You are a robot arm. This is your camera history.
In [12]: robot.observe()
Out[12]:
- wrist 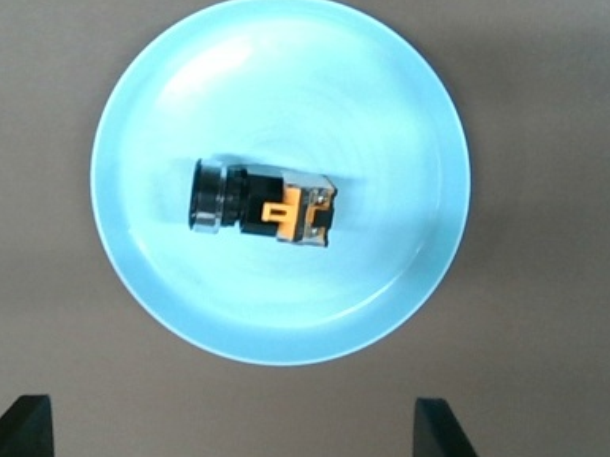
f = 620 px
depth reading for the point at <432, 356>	34.3 centimetres
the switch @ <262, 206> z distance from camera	28.2 centimetres
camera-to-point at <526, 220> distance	32.2 centimetres
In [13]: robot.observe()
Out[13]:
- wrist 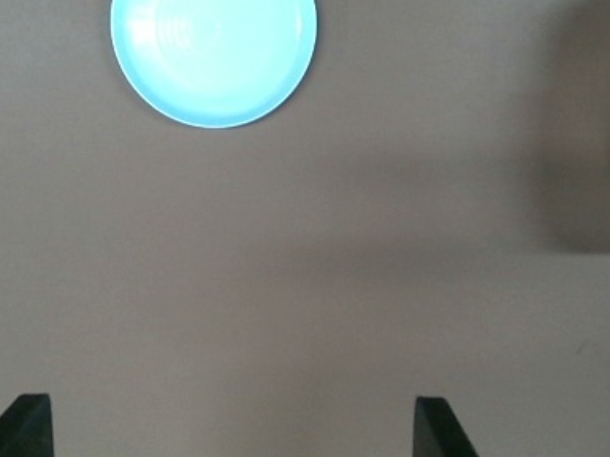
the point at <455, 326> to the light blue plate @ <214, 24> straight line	38.7 centimetres
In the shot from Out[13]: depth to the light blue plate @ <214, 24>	55.1 centimetres
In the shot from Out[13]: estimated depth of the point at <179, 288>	61.2 centimetres
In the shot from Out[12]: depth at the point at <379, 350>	34.3 centimetres
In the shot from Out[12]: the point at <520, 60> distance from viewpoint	30.0 centimetres
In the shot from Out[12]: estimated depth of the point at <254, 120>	30.3 centimetres
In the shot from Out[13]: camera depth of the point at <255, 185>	59.6 centimetres
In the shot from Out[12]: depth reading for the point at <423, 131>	30.0 centimetres
